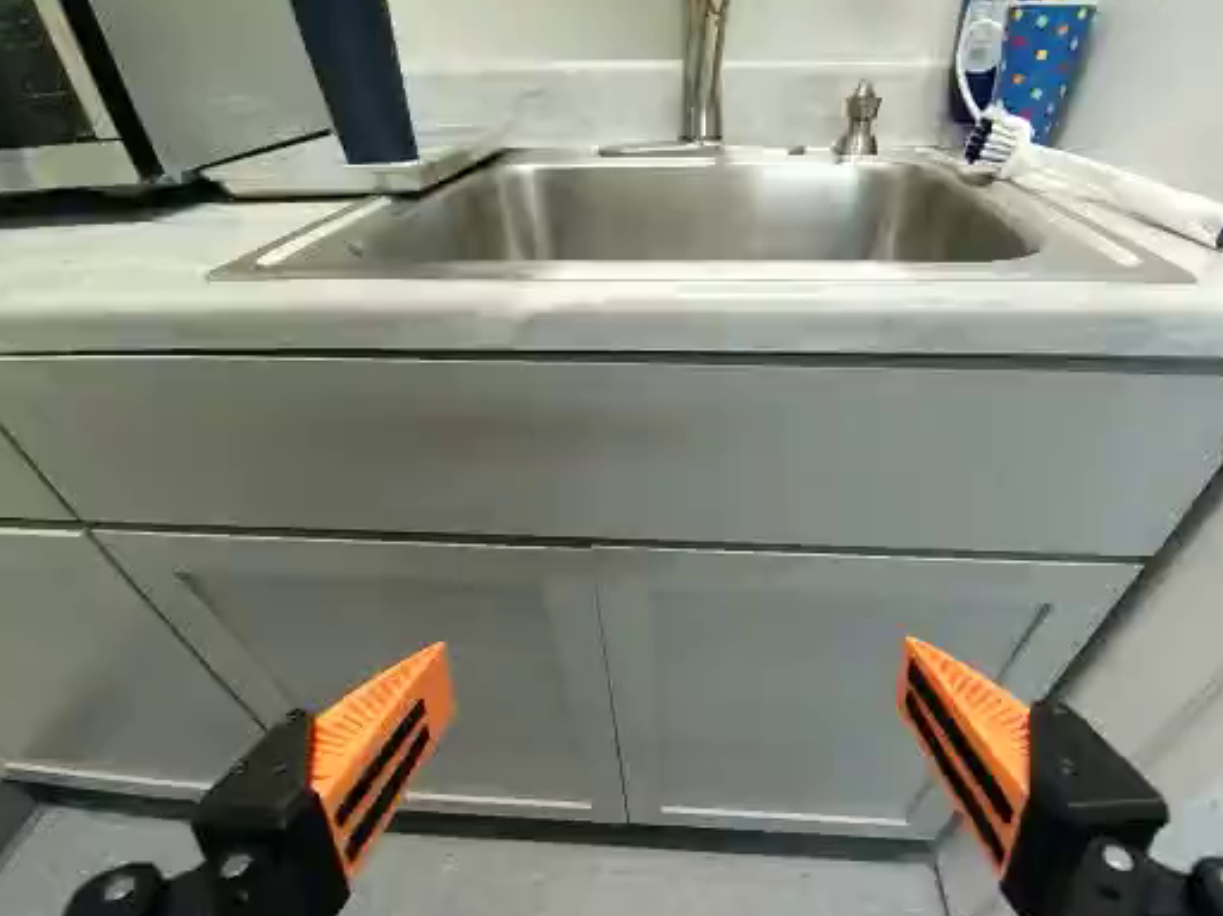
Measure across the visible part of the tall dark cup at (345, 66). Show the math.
Physical size ≈ 7.7 cm
Endpoints: (315, 73), (397, 56)
Size in the image = √((397 - 315)² + (73 - 56)²) = 84 px
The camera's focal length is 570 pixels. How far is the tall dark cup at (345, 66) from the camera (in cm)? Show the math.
Depth = focal length × physical size / size in the image = 570 × 7.7 / 84 = 52.2 cm
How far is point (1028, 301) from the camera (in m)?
0.33
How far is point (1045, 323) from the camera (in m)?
0.33
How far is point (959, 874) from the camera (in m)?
0.82
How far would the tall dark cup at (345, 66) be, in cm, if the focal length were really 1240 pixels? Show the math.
Depth = focal length × physical size / size in the image = 1240 × 7.7 / 84 = 113.7 cm
